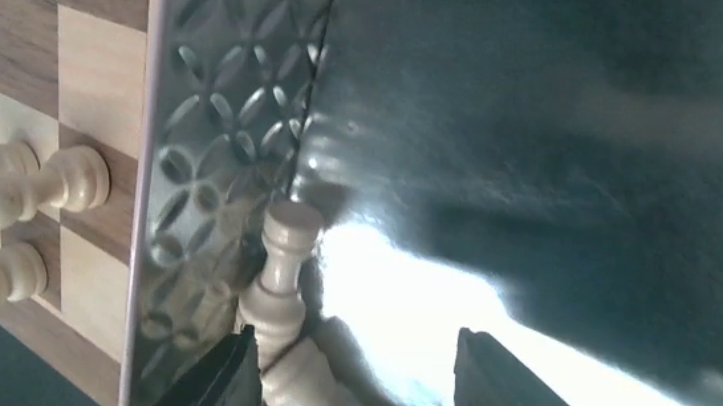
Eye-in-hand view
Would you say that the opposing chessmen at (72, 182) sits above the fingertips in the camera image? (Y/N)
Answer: Y.
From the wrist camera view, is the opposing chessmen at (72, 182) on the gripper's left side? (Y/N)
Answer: Y.
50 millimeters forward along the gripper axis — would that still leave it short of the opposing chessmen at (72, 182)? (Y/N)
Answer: N.
